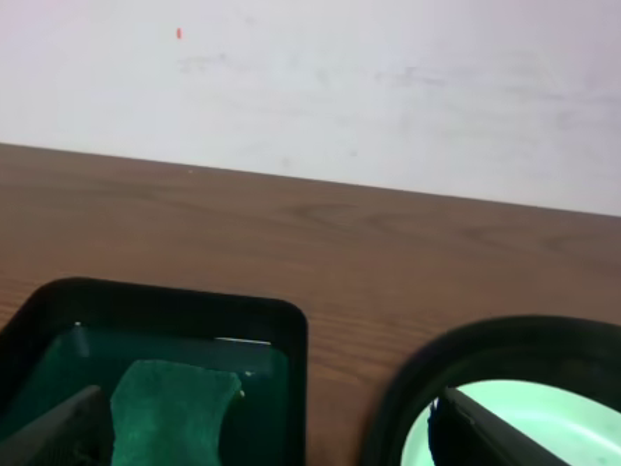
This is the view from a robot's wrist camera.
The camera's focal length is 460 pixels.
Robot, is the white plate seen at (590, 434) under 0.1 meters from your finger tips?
no
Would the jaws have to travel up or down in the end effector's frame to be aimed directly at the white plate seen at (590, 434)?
down
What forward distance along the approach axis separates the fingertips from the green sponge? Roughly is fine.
0.12 meters
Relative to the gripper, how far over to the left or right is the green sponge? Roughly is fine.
left by 0.06 meters
